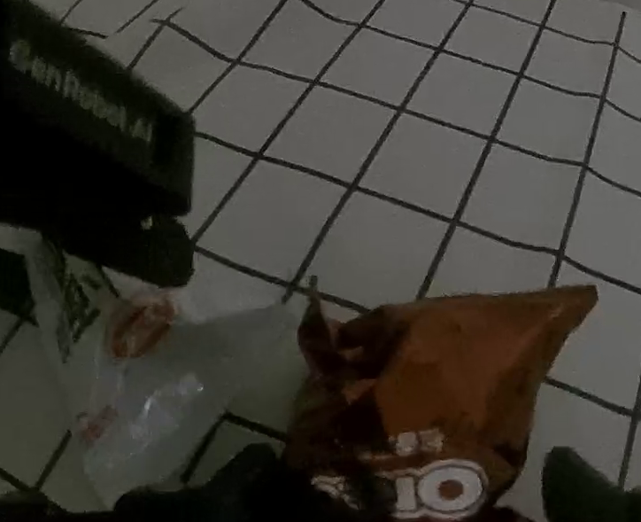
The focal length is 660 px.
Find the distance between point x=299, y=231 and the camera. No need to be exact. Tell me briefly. I'd say 22 centimeters.
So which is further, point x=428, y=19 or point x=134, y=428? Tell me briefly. Point x=428, y=19 is farther.
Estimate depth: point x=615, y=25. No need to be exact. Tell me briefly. Close to 30 centimeters.
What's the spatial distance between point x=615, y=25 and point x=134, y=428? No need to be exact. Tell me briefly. Roughly 29 centimeters.
